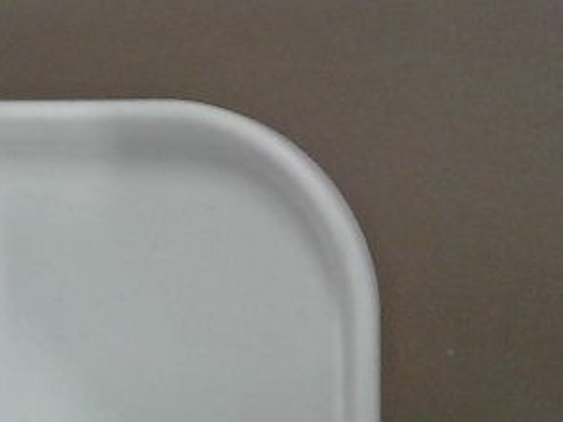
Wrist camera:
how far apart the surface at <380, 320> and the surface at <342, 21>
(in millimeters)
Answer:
~65 millimeters.
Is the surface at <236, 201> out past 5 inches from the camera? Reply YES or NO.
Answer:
YES.
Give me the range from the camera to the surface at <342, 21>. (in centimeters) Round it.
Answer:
~18 centimeters.
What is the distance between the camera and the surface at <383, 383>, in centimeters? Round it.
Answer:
~19 centimeters.
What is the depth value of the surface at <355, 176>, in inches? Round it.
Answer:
~7 inches.
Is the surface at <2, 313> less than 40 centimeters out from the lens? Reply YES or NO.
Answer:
YES.
